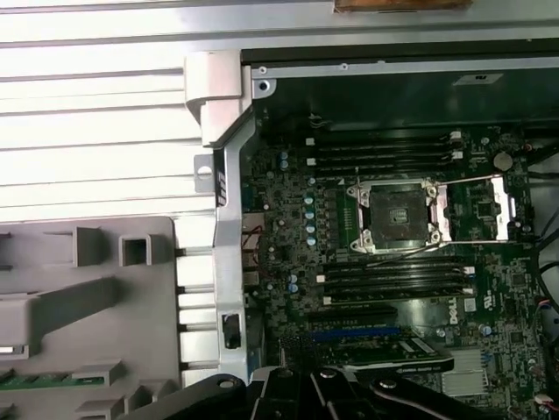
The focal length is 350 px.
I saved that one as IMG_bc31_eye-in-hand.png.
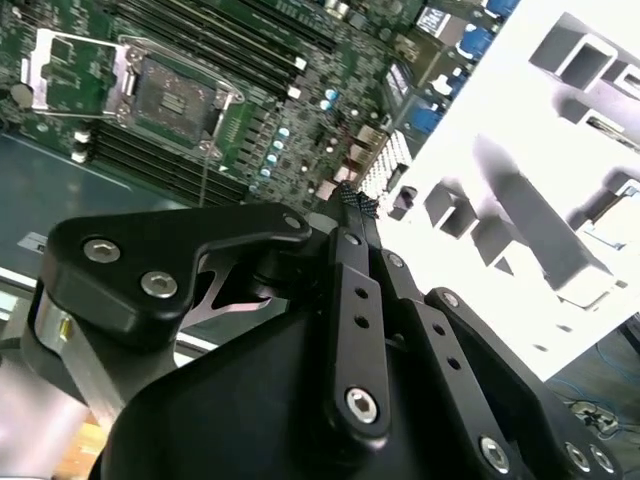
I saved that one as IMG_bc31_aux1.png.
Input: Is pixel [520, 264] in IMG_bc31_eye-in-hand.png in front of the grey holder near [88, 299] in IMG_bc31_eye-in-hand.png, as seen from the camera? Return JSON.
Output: {"estimate": false}
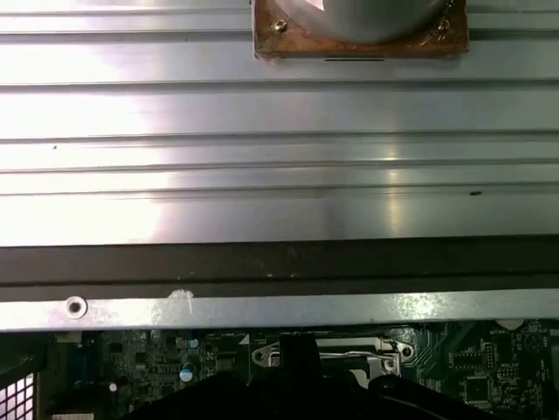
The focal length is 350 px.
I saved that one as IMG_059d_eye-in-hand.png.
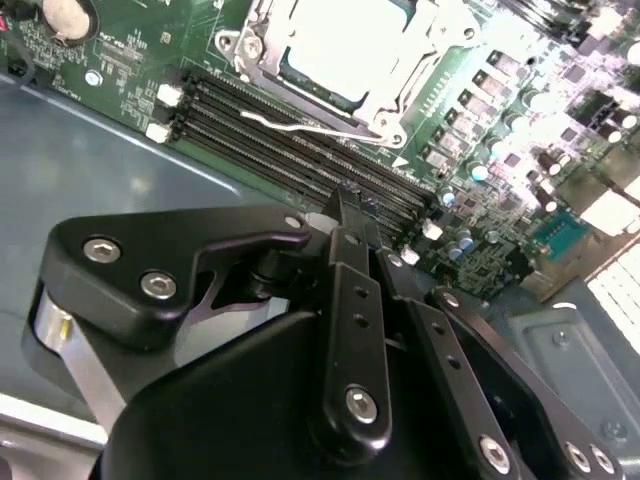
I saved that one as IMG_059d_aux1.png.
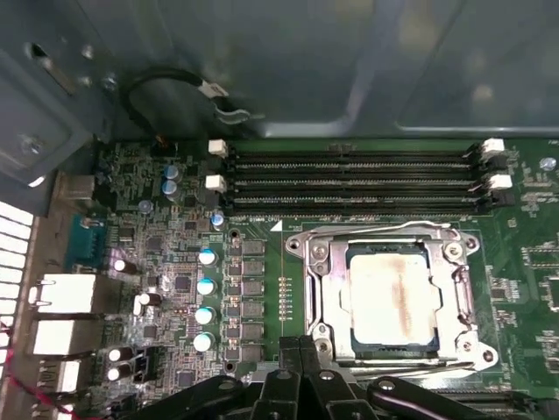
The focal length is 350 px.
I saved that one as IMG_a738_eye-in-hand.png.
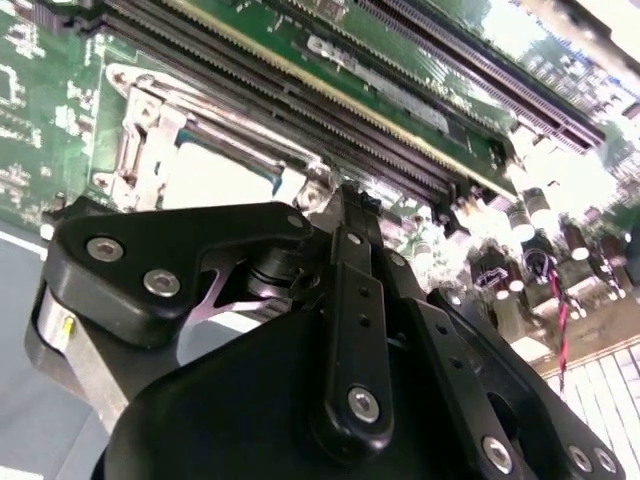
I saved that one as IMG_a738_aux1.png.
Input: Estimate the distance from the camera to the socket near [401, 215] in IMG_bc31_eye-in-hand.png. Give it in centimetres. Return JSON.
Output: {"estimate_cm": 35.4}
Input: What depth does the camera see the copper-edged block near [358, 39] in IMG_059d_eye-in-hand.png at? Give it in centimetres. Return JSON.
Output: {"estimate_cm": 24.7}
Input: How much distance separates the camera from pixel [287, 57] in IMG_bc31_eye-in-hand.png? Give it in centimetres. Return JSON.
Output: {"estimate_cm": 21.1}
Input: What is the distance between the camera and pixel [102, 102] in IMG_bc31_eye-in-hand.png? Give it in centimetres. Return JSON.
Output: {"estimate_cm": 38.0}
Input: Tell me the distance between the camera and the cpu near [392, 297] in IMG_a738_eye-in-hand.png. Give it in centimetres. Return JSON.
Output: {"estimate_cm": 16.9}
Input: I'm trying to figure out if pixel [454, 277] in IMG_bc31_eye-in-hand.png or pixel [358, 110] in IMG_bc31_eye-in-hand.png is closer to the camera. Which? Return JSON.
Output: {"estimate": "pixel [358, 110] in IMG_bc31_eye-in-hand.png"}
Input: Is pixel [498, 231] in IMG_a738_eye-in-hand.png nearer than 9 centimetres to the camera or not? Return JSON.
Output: {"estimate": false}
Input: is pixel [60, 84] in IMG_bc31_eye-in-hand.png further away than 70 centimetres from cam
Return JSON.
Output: {"estimate": false}
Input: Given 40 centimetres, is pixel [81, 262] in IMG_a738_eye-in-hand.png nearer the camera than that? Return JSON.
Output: {"estimate": true}
